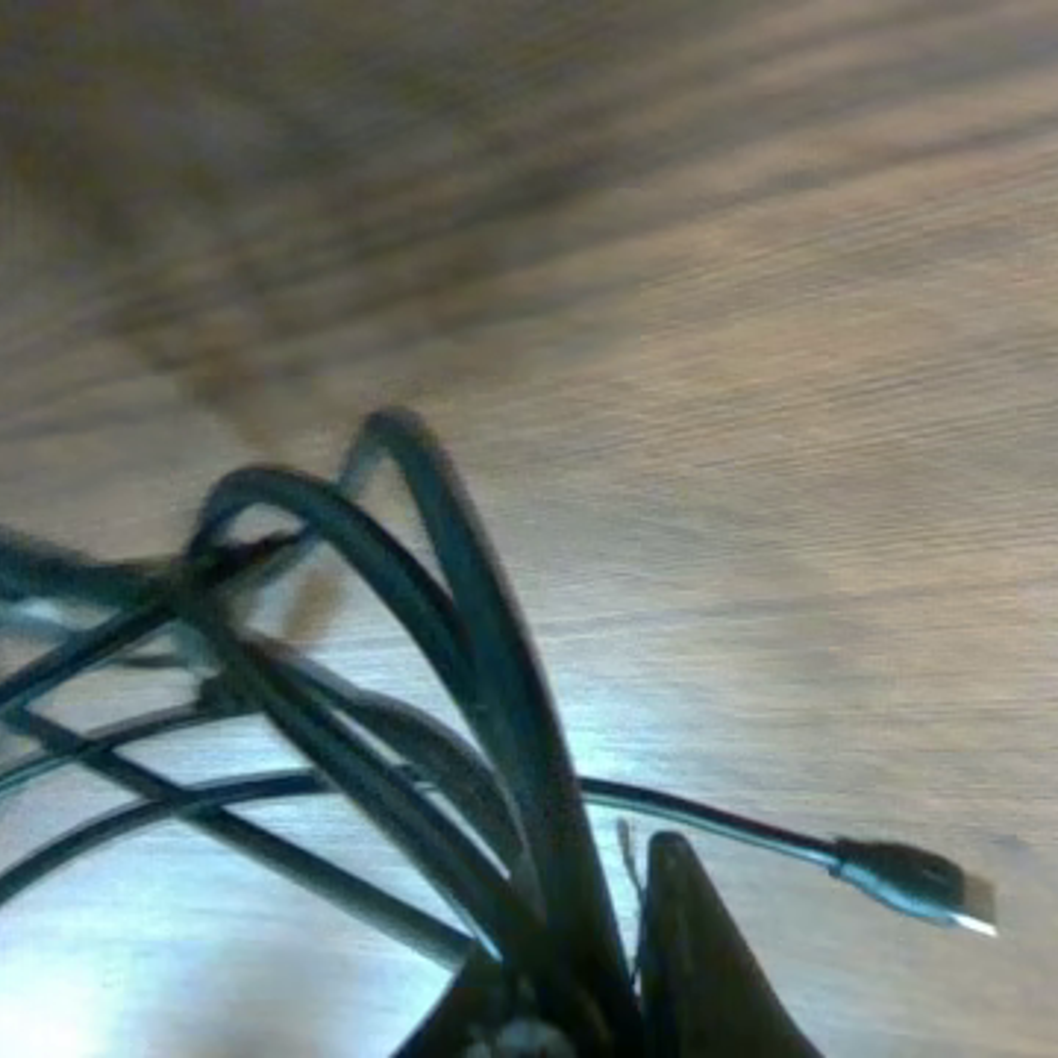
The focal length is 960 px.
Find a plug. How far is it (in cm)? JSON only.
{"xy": [897, 871], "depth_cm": 19.7}
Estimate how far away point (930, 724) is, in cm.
18.3
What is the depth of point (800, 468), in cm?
17.5
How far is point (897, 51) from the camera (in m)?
0.145
